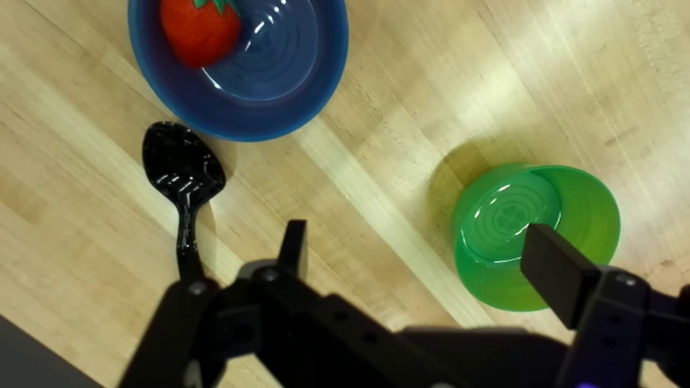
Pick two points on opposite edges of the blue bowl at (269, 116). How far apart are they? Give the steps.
Actual size: about 11.4 cm
Opposite edges: (141, 71), (342, 71)
Apparent size = 342 - 141 = 201 px
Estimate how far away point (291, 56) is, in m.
0.261
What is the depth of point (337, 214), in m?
0.327
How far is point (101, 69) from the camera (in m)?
0.283
